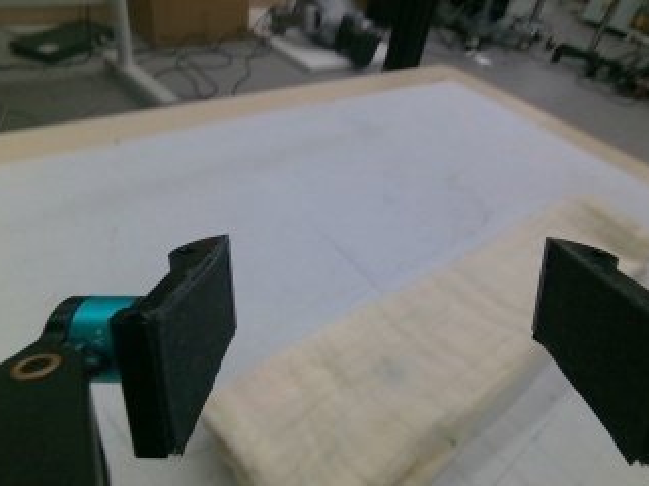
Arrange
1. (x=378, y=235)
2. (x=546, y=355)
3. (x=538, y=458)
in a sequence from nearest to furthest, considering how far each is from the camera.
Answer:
(x=538, y=458) → (x=546, y=355) → (x=378, y=235)

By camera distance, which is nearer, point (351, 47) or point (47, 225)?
point (47, 225)

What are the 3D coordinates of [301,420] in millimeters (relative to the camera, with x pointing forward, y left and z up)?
(168, 9, -68)

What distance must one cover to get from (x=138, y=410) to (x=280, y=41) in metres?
2.429

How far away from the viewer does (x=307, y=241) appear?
271mm

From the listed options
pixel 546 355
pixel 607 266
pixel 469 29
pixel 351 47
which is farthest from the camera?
pixel 469 29

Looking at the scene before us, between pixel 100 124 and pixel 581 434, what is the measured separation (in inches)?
15.19

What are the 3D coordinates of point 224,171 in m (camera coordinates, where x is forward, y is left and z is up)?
(0.314, 0.070, 0.051)

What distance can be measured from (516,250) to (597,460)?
0.394ft

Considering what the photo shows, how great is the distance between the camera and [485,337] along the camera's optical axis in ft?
0.677

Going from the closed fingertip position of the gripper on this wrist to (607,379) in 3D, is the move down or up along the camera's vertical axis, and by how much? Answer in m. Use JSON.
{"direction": "down", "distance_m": 0.017}

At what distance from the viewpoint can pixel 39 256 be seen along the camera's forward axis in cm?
23.3

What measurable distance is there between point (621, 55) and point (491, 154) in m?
3.499

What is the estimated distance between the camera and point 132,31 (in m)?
2.105

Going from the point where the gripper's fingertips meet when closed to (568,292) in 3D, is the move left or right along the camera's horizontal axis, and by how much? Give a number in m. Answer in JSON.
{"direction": "right", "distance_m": 0.037}

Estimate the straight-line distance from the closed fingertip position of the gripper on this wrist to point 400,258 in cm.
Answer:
16.4

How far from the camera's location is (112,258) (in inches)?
9.41

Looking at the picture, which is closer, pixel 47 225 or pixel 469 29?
pixel 47 225

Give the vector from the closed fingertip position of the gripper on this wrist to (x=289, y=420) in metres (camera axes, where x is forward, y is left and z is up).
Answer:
(0.052, 0.028, -0.059)

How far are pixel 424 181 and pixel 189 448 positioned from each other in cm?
25.4

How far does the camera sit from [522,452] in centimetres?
19.0

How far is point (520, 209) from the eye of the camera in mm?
337

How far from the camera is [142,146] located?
1.052 feet

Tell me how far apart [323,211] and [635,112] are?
9.872 ft

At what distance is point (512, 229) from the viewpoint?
0.924ft

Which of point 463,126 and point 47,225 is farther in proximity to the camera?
point 463,126

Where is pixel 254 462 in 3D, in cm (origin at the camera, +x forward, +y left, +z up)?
(14.7, 2.3, -7.3)
